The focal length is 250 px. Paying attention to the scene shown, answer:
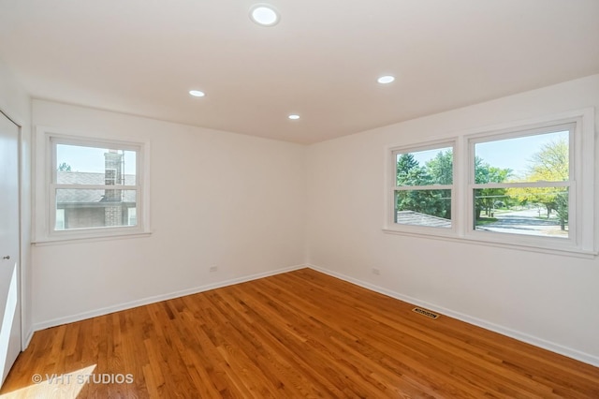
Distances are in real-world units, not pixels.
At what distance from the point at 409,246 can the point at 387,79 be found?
89.2 inches

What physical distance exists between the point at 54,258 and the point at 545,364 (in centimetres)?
499

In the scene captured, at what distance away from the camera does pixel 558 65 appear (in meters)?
2.04

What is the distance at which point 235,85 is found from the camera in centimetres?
239

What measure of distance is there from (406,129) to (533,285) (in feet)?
7.42

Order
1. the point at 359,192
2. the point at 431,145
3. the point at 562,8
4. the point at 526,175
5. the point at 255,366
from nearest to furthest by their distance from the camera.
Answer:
the point at 562,8
the point at 255,366
the point at 526,175
the point at 431,145
the point at 359,192

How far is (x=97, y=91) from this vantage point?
253cm

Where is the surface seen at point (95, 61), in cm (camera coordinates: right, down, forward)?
(-159, -108, 198)

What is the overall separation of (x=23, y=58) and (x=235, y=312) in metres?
3.07

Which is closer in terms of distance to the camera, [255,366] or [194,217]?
[255,366]

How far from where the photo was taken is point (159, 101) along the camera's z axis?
281cm

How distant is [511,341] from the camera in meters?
2.57

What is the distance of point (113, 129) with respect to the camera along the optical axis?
3.16 m

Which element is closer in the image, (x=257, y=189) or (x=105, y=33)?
(x=105, y=33)

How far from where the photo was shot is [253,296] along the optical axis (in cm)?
366

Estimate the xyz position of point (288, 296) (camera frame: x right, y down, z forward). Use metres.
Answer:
(-0.16, 1.40, 3.68)

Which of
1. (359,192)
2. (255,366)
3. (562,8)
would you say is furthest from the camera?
(359,192)

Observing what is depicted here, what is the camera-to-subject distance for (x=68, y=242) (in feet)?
9.54

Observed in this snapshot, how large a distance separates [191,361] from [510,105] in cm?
401

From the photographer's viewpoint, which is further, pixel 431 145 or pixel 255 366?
pixel 431 145

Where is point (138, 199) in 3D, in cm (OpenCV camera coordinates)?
(-217, -1, 342)

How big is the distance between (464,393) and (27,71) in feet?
14.3

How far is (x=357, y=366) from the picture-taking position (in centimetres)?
219
